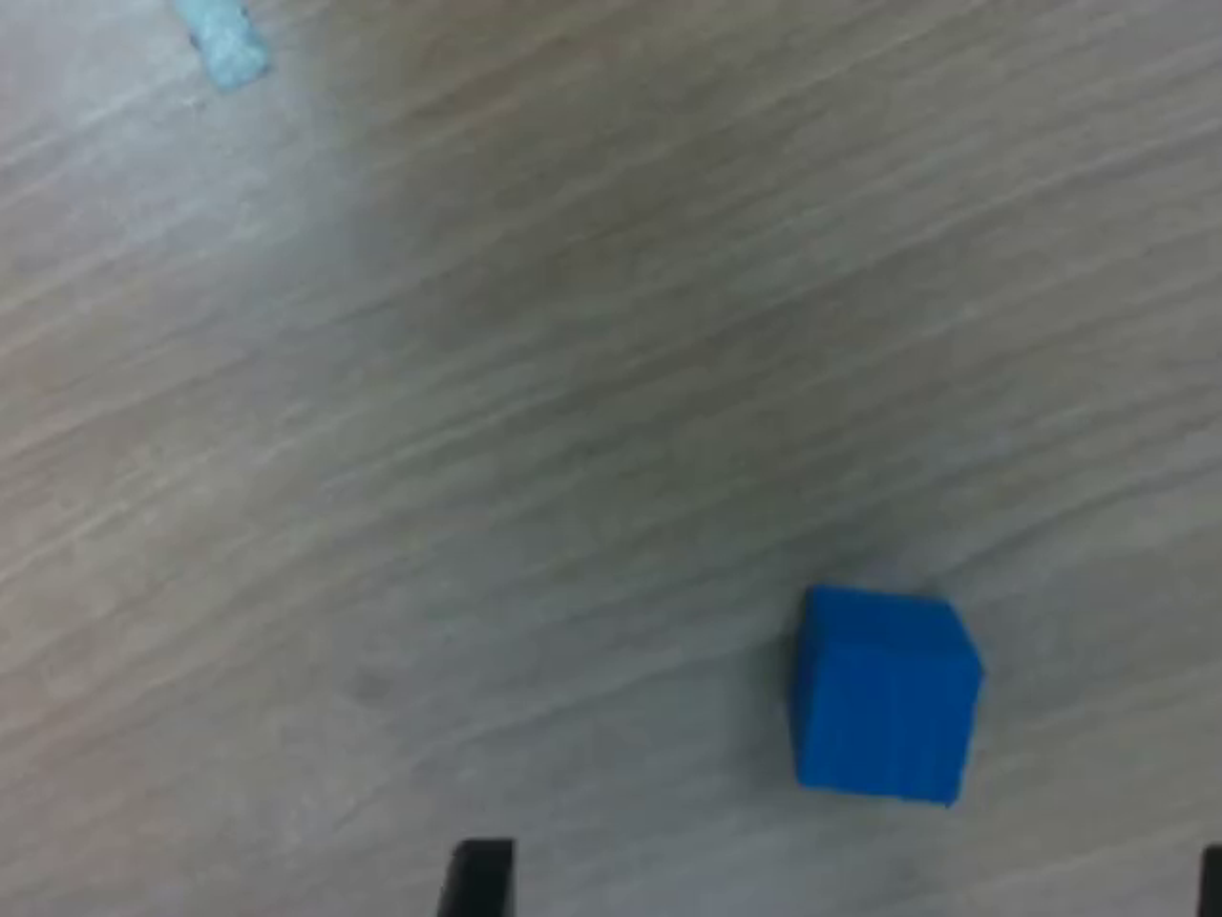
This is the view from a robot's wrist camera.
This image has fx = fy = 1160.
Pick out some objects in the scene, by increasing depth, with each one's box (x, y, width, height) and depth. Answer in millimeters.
- blue cube: [790, 586, 193, 220]; 185 mm
- light blue tape piece: [174, 0, 97, 92]; 193 mm

